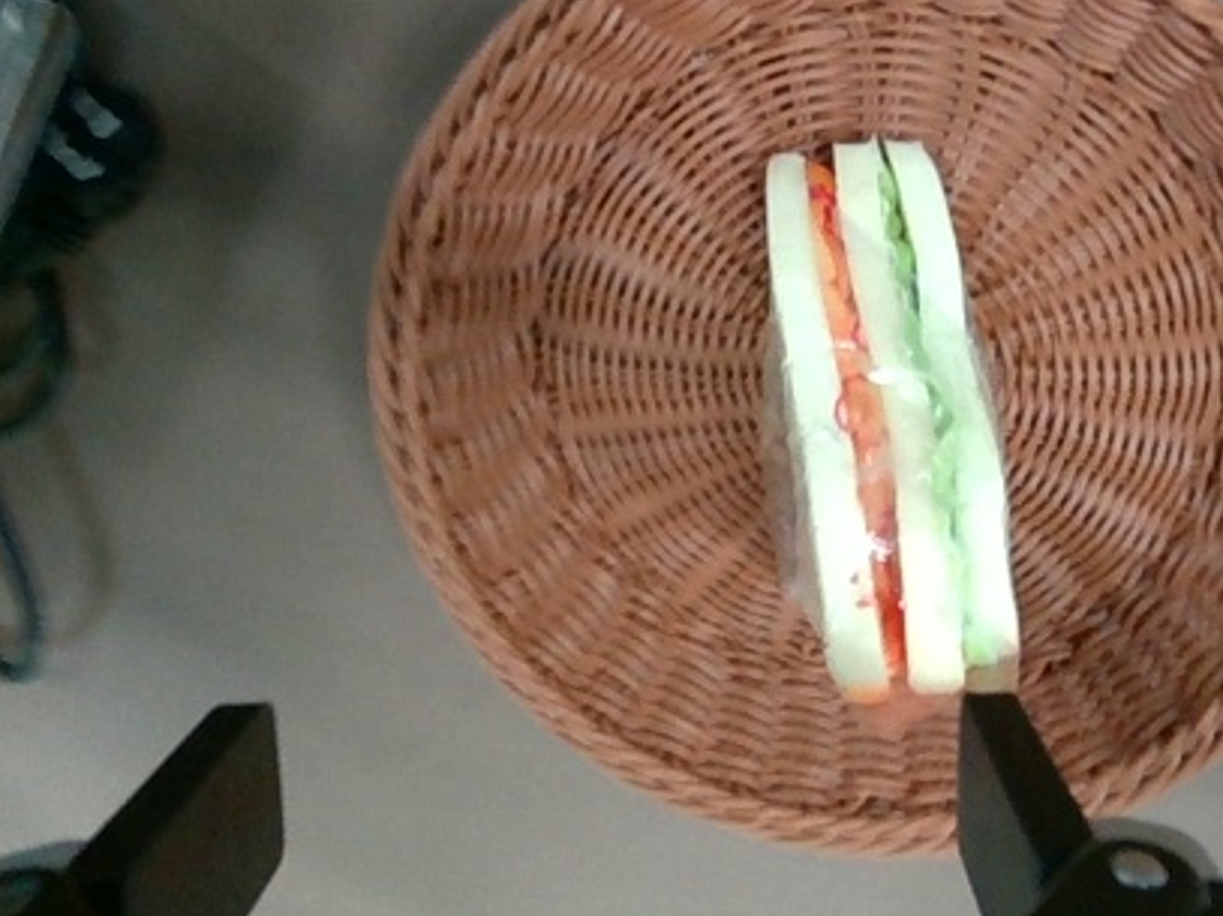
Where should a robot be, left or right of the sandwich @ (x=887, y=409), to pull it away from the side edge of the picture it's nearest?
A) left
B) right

A

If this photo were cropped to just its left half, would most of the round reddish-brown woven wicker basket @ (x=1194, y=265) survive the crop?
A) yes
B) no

B

